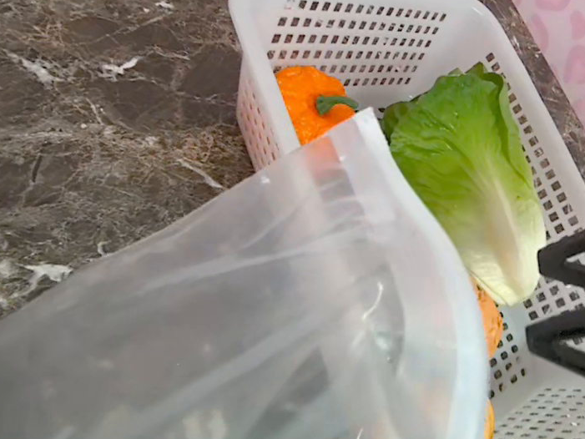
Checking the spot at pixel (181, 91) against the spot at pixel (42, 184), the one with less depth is the spot at pixel (42, 184).
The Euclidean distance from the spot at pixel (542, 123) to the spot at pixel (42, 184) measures 14 inches.
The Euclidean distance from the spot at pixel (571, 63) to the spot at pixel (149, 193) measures 25 inches.
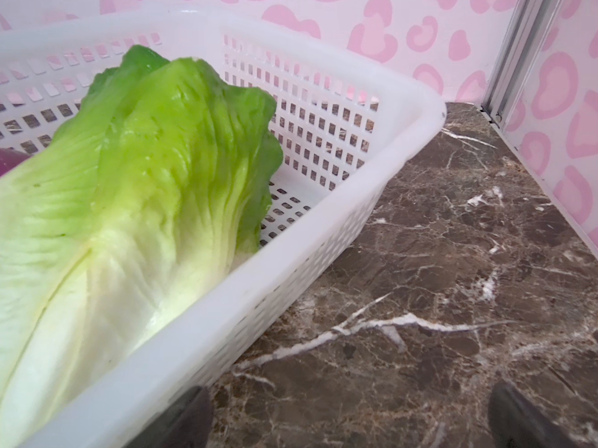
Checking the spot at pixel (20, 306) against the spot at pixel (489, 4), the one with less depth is the spot at pixel (20, 306).
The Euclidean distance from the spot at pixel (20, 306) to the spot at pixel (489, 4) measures 19 inches.
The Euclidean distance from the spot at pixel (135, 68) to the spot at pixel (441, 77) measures 15 inches.
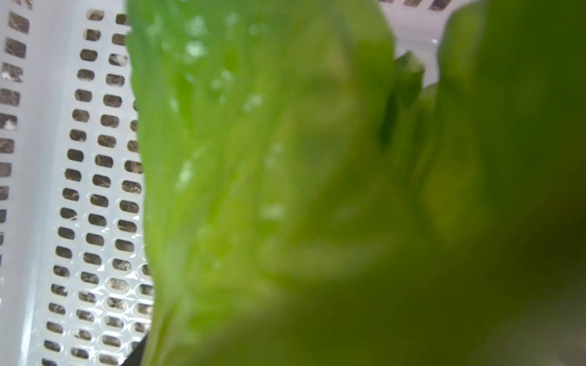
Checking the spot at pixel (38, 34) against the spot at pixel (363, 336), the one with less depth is the spot at pixel (363, 336).
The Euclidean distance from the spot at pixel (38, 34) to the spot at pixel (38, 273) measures 4 inches.
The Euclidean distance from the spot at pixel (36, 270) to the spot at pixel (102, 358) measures 2 inches.
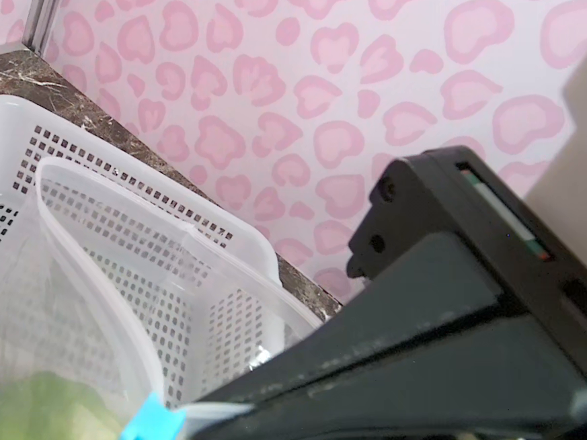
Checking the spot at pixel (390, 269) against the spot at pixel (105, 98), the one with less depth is the spot at pixel (390, 269).
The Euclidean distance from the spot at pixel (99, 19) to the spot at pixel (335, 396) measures 30 inches.
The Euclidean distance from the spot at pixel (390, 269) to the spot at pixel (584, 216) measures 2 inches.
